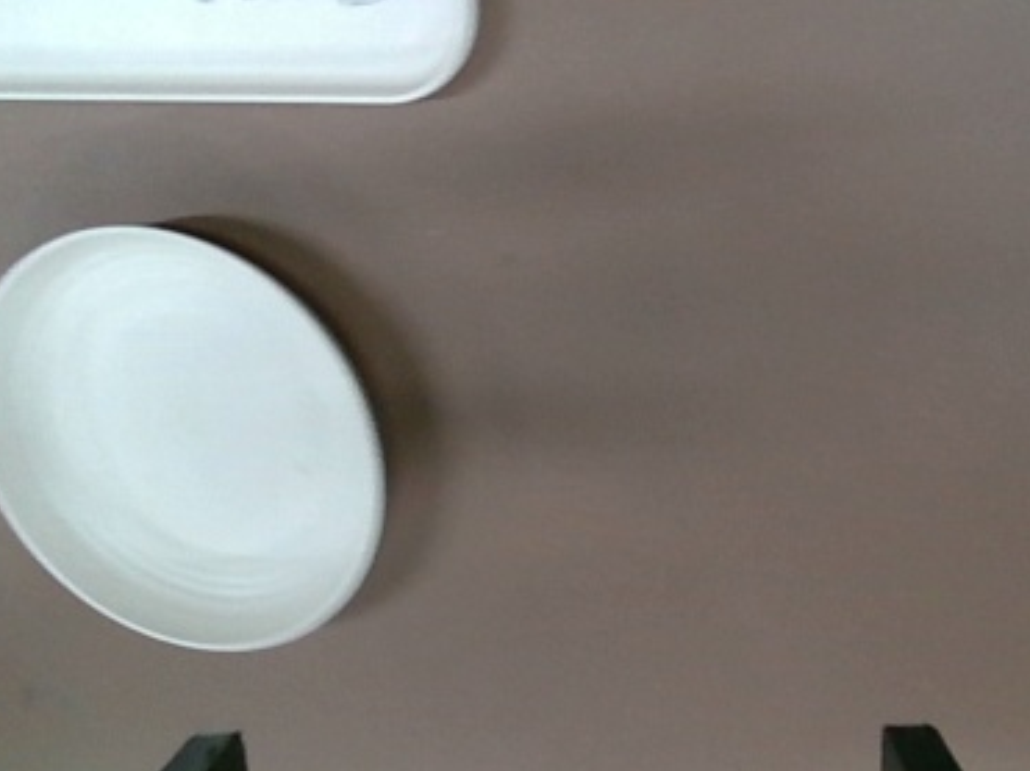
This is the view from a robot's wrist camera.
[request] What's the plate located at 176,447's width? In millimeters, please. Number only.
[reply] 196
[request] Tell me the distance from the viewpoint to the plate located at 176,447. In millimeters, please. Number only.
[reply] 483
